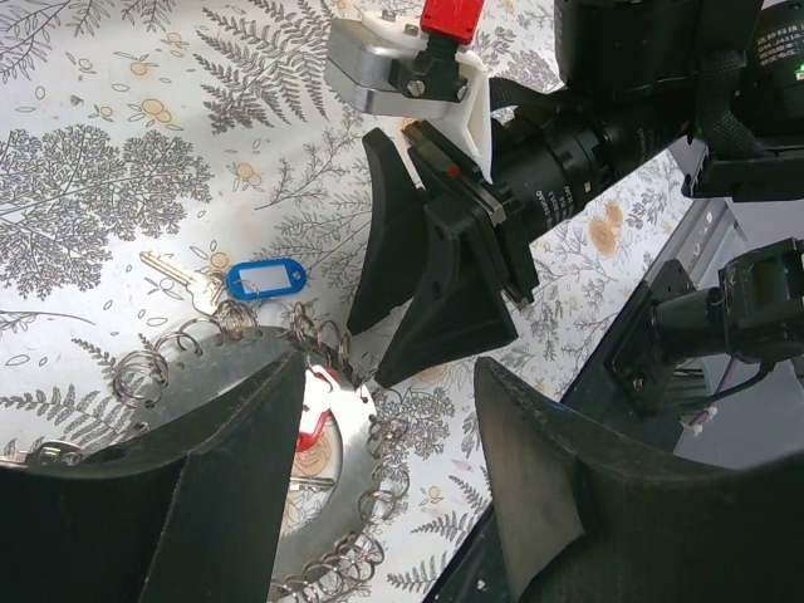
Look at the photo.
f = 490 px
Measure the width of the blue-tagged key from the image. It's about 2.2 cm across.
How far from the camera would you say the blue-tagged key is? Roughly 29.2 cm.
Measure longest side of the blue-tagged key. I'd put the blue-tagged key at 4.7 cm.
